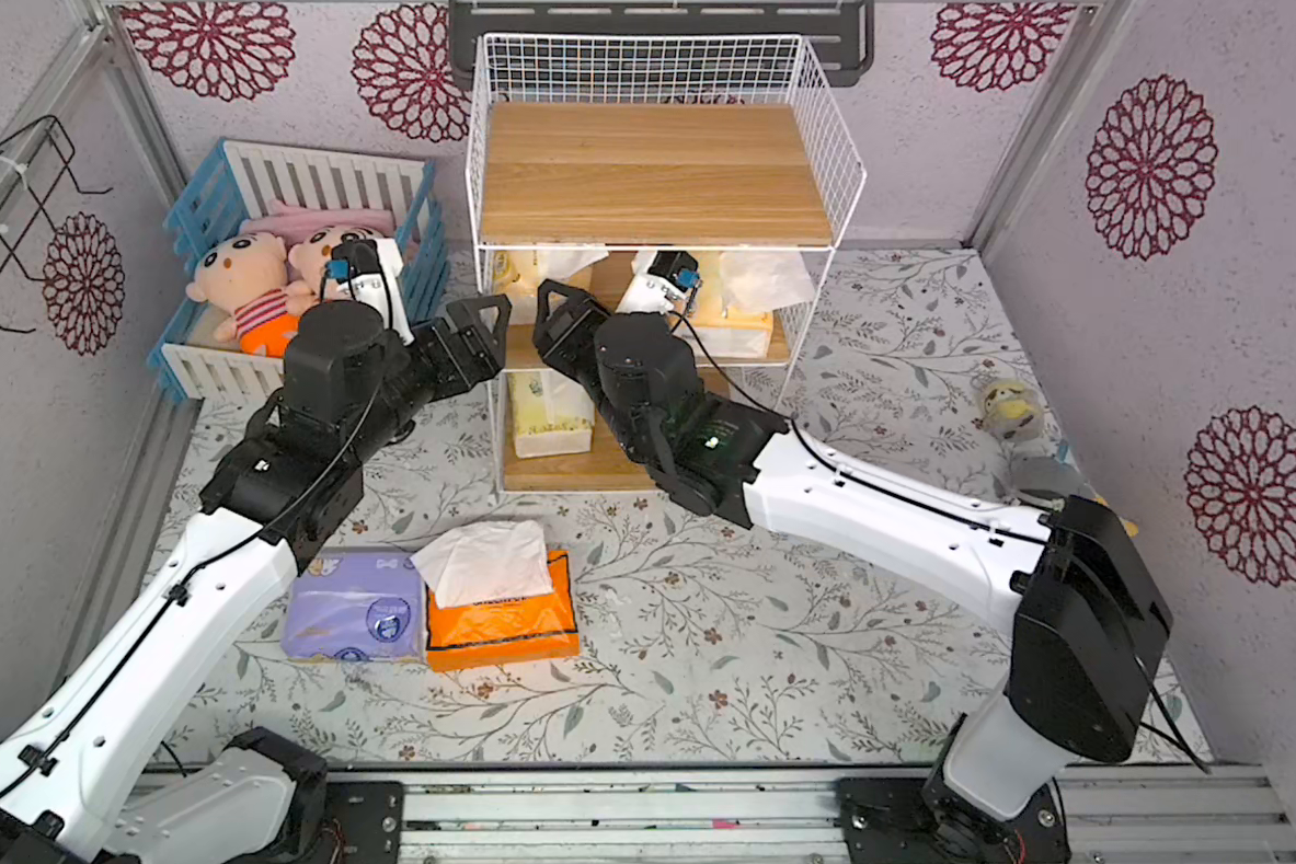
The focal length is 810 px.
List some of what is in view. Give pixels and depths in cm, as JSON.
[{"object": "orange tissue pack", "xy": [500, 596], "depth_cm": 82.0}, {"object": "aluminium base rail", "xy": [236, 833], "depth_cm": 58.8}, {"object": "yellow grey penguin plush", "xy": [1012, 409], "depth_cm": 99.7}]
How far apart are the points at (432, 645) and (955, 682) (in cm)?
53.9
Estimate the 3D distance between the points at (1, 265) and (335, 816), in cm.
60.8
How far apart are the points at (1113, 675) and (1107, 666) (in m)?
0.009
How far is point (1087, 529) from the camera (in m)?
0.462
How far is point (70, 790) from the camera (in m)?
0.398
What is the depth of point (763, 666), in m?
0.853
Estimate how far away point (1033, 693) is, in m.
0.477
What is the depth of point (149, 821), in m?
0.512
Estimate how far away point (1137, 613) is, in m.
0.474
